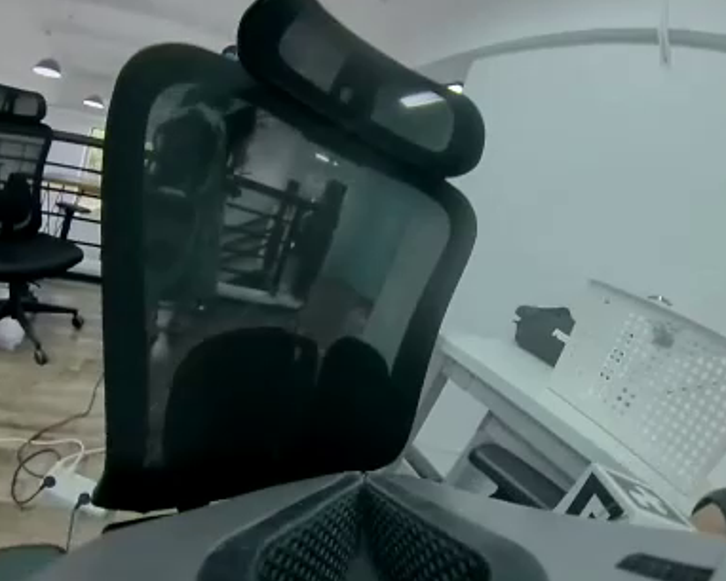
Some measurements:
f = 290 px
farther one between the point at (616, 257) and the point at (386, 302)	the point at (616, 257)
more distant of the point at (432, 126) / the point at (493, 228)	the point at (493, 228)
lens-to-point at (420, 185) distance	42 centimeters
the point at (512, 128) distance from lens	121 centimeters
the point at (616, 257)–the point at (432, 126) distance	86 centimeters
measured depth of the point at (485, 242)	121 centimeters
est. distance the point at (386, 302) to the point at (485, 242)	97 centimeters
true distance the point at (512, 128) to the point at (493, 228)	52 centimeters
